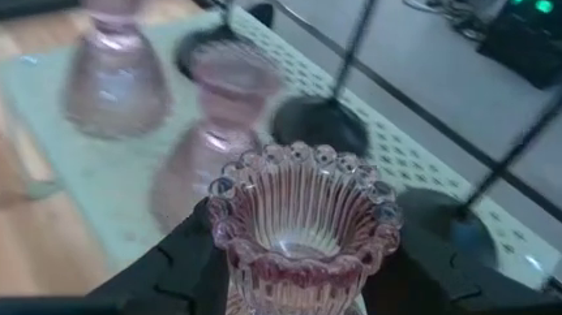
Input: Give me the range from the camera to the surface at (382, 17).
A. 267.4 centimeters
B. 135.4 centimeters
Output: A.
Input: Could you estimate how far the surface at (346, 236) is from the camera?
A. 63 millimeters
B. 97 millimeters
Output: B.
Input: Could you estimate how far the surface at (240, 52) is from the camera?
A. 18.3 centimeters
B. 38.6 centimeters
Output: A.
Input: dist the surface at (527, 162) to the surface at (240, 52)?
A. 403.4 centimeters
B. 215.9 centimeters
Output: B.
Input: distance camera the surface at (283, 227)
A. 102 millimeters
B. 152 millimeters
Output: A.
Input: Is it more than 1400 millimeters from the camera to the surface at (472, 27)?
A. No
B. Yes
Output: B.
